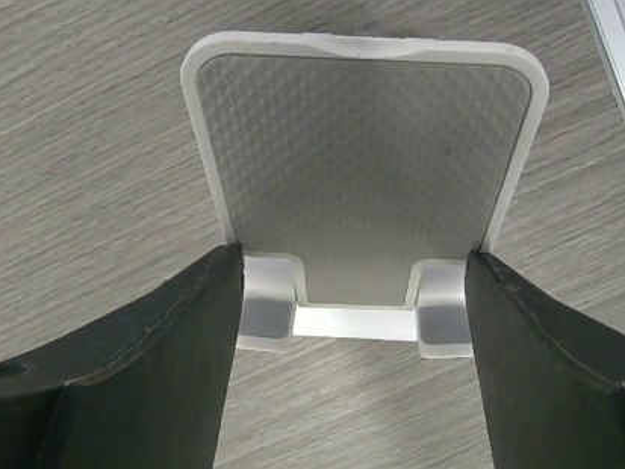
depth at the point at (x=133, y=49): 0.22 m.
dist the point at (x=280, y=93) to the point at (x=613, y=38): 0.17 m.
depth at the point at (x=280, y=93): 0.10 m.
